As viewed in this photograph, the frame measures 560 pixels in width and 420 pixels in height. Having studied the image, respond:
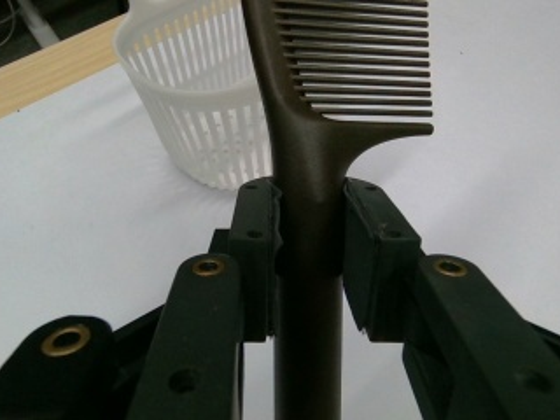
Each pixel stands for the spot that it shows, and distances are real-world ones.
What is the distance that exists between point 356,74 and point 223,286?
0.214ft

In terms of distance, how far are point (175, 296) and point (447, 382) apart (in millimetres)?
49

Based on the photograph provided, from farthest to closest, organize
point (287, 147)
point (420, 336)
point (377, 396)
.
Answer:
1. point (377, 396)
2. point (287, 147)
3. point (420, 336)

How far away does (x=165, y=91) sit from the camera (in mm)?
171

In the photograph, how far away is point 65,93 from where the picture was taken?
30.8 centimetres

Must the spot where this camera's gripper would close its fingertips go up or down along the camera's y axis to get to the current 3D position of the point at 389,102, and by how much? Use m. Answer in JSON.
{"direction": "up", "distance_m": 0.030}

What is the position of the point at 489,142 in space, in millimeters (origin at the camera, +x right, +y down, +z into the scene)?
(149, -48, 269)

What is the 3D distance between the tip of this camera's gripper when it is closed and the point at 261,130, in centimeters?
10.3

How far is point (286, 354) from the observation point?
0.319 feet

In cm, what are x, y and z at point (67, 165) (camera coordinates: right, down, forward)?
(-15.0, -3.1, 26.7)

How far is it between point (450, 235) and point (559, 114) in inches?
5.75

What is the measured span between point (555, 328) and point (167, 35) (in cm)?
27.0

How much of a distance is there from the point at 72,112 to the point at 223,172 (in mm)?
153

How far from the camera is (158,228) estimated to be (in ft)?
0.776

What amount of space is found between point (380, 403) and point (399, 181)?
136mm

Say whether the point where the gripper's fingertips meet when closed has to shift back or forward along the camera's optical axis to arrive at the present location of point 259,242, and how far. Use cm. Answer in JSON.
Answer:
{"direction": "back", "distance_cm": 3.5}

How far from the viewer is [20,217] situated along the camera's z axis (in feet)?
0.799

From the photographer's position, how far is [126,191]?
0.830 feet

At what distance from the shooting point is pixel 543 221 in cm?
23.5

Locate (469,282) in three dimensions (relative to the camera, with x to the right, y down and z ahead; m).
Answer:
(0.034, 0.013, 0.067)

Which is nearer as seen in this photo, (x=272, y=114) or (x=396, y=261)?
(x=396, y=261)

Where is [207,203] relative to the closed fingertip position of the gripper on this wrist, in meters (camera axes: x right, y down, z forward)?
(-0.057, -0.006, 0.134)

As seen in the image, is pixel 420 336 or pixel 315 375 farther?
pixel 315 375

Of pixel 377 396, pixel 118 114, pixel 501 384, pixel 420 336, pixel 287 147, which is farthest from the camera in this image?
pixel 118 114

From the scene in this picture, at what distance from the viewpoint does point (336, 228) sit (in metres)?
0.100

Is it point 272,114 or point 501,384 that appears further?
point 272,114

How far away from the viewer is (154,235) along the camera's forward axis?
23.4 cm
